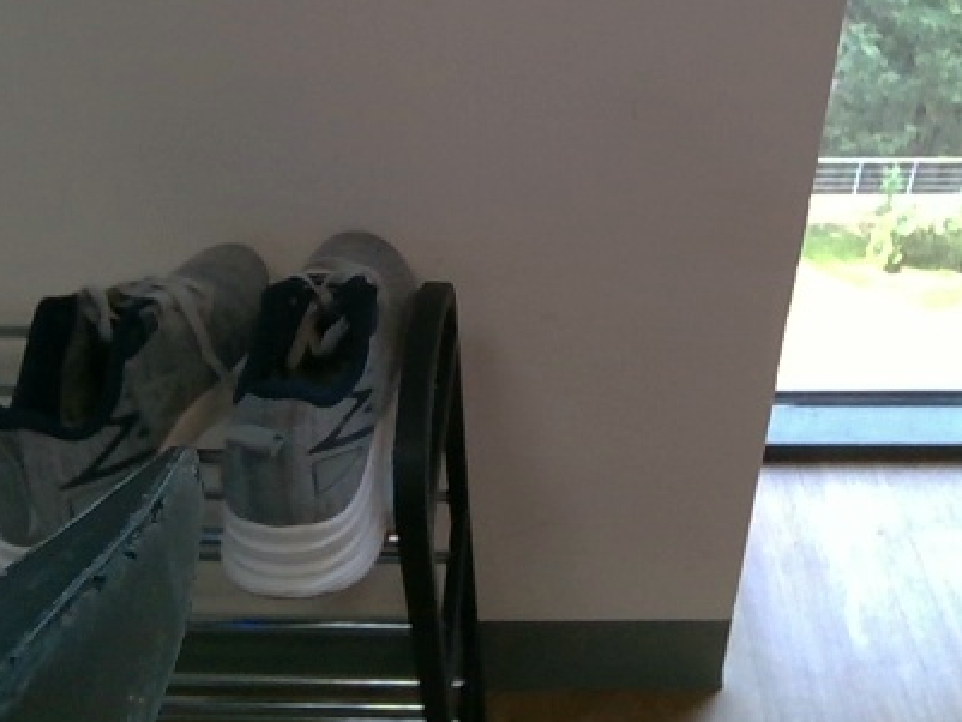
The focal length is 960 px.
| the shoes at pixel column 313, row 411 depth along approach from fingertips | 27 cm. |
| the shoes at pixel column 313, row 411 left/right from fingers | 11 cm left. |
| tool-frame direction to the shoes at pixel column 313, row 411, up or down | Down. |
